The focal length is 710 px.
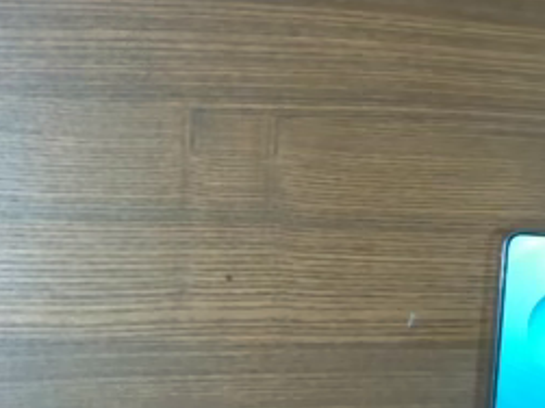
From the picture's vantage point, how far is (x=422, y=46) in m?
0.333

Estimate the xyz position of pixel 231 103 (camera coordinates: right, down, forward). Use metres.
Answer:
(-0.016, -0.044, 0.331)

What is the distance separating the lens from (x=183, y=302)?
0.327 meters

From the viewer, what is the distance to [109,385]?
12.81 inches

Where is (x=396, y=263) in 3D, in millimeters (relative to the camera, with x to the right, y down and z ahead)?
(58, 28, 329)

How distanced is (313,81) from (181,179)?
7.4 cm

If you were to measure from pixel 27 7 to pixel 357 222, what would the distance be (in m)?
0.165

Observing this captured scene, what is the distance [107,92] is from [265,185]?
77mm

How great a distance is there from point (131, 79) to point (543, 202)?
19.8 cm

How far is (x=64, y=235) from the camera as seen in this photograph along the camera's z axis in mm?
328

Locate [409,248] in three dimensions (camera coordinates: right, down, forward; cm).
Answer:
(6.5, 2.1, 32.9)

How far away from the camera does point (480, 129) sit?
13.04 inches

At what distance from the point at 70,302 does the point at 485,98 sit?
0.686ft

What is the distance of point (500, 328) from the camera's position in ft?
1.058

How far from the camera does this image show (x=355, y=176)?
330 mm

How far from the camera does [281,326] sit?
32.7 centimetres

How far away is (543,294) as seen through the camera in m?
0.321

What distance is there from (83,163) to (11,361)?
0.090m
